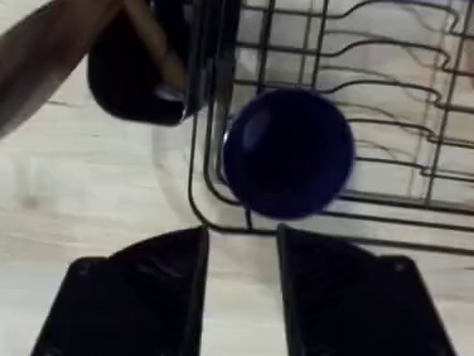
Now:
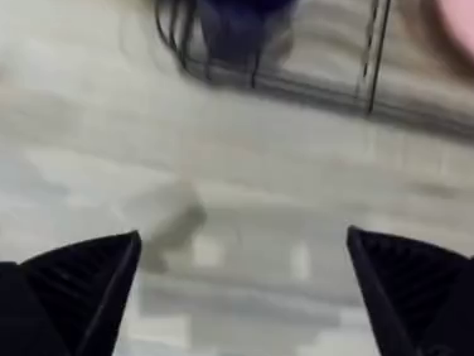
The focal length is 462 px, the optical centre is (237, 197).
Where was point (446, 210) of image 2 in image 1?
out of view
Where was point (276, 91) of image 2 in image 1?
hidden
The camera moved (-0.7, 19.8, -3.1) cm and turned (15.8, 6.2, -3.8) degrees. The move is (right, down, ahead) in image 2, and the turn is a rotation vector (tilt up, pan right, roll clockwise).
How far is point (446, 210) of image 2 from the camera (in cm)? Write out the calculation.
In image 1: out of view, so can't triangulate
Depth by eye ~ 43.5 cm
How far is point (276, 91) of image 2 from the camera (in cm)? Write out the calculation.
In image 1: hidden, so can't triangulate
Depth by eye ~ 42.1 cm
